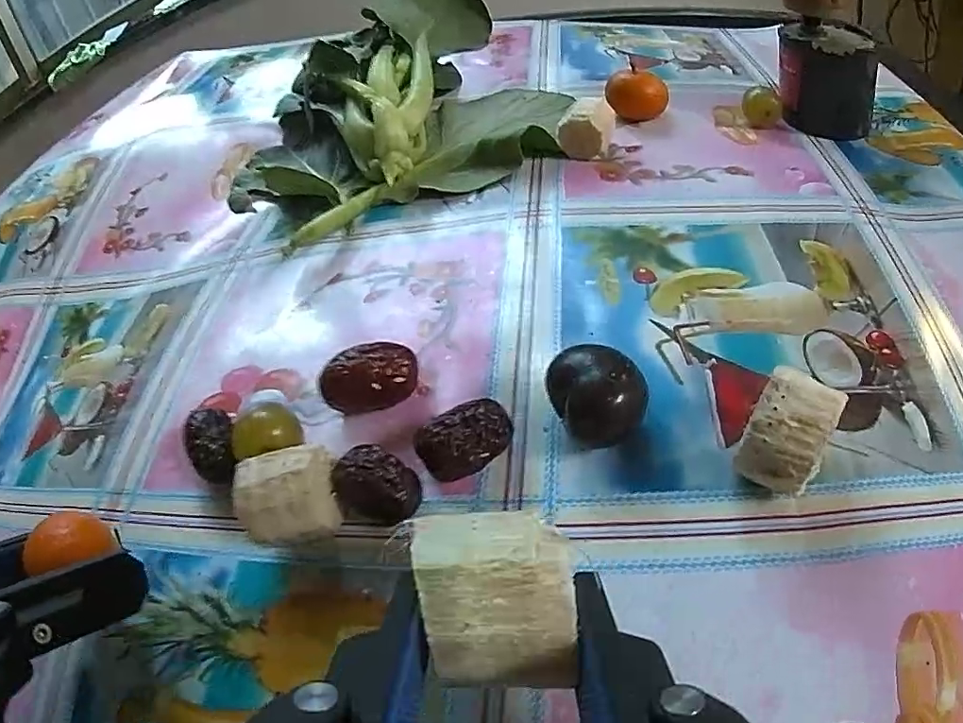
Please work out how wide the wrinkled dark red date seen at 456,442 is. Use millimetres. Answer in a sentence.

The width across the wrinkled dark red date seen at 456,442 works out to 17 millimetres.

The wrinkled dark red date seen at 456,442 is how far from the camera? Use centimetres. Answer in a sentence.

Looking through the camera, the wrinkled dark red date seen at 456,442 is about 14.4 centimetres away.

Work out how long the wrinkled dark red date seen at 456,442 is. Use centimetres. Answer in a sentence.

Taking its longest dimension, the wrinkled dark red date seen at 456,442 measures about 2.4 centimetres.

